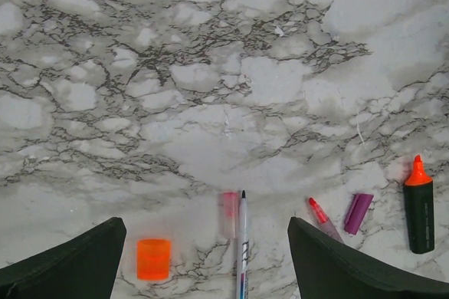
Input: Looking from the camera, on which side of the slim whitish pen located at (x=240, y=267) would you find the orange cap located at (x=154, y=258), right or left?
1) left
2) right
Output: 1) left
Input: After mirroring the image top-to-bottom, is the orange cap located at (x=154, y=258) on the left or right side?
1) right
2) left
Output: 2) left
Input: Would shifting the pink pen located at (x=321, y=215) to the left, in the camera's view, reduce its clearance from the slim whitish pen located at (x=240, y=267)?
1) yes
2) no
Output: 1) yes
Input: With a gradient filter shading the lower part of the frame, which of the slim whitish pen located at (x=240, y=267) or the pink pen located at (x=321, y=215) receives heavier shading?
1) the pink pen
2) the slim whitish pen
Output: 2) the slim whitish pen
